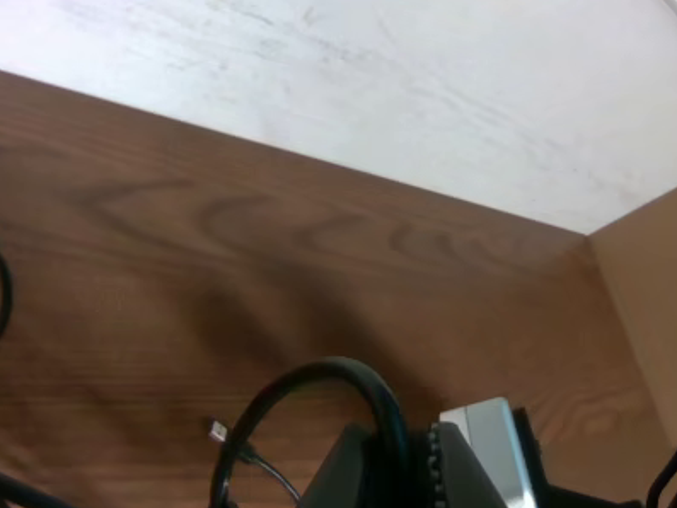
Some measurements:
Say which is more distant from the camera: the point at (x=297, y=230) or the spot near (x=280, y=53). the point at (x=297, y=230)
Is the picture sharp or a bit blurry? The picture is somewhat soft and blurry, with little fine detail in the wood grain.
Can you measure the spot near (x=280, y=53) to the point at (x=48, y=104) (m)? 0.187 m
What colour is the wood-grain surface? Reddish brown
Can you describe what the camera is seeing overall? A brown wood-grain surface fills much of the view, with a pale, faintly marked surface above it and a plain tan panel on the right. Along the bottom are dark gripper parts, a looping black cable, a thin cable with a metal plug, and a silvery-white object.
